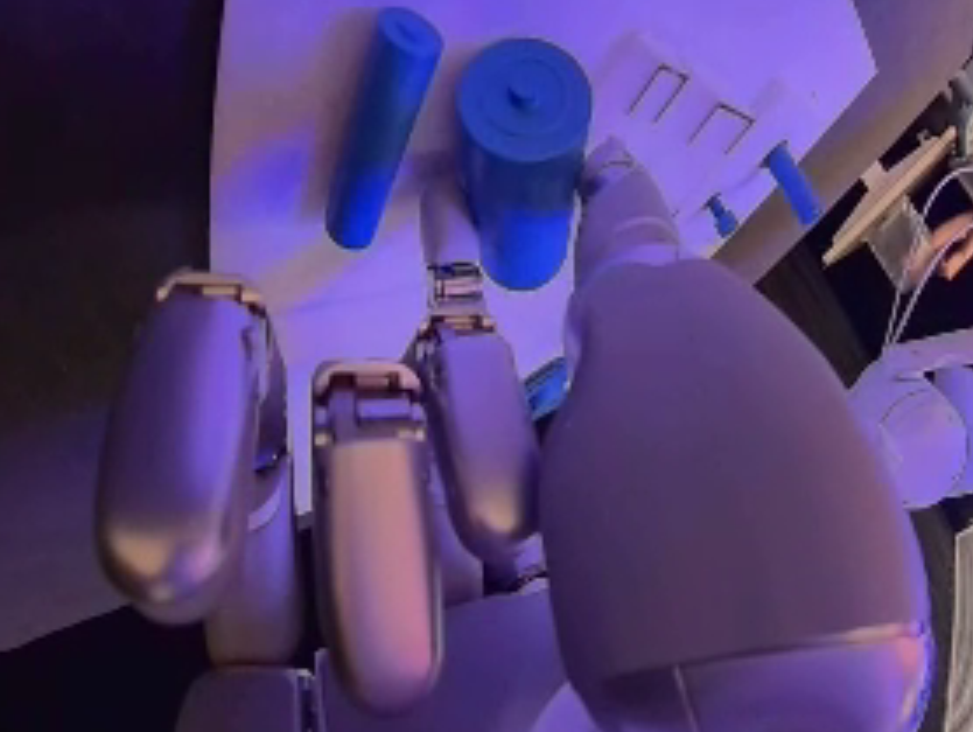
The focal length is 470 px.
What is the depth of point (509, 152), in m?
0.10
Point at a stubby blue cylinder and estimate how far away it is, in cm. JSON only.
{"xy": [523, 145], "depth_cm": 10.4}
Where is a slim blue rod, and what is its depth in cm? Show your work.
Location: (379, 120)
Endpoints: (334, 240), (416, 17)
Span in pixels = √((416 − 334)² + (240 − 17)²) = 238 px
Real span ≈ 4.9 cm
Distance from the camera = focal length × real span / span in pixels = 470 × 4.9 / 238 = 9.7 cm
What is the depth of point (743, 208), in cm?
33.3
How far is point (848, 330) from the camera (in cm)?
233.3
